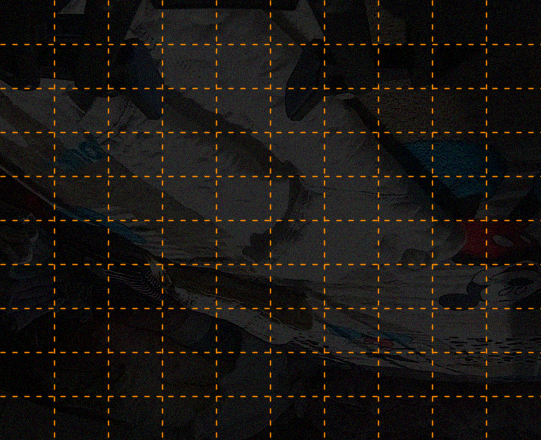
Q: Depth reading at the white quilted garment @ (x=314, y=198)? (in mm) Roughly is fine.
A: 238 mm
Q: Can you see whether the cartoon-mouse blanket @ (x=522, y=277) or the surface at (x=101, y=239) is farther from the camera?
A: the surface at (x=101, y=239)
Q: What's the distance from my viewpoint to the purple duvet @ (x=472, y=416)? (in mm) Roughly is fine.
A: 1034 mm
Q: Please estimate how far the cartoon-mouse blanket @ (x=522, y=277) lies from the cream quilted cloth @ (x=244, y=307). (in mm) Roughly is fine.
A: 421 mm
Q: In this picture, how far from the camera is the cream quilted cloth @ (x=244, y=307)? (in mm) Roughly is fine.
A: 595 mm
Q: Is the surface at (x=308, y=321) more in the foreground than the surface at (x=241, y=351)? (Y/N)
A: Y
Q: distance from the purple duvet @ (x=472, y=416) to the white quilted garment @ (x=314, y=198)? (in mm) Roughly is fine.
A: 1282 mm
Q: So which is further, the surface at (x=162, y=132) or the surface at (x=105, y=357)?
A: the surface at (x=105, y=357)
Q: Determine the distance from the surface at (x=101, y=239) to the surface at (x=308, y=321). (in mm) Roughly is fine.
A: 398 mm
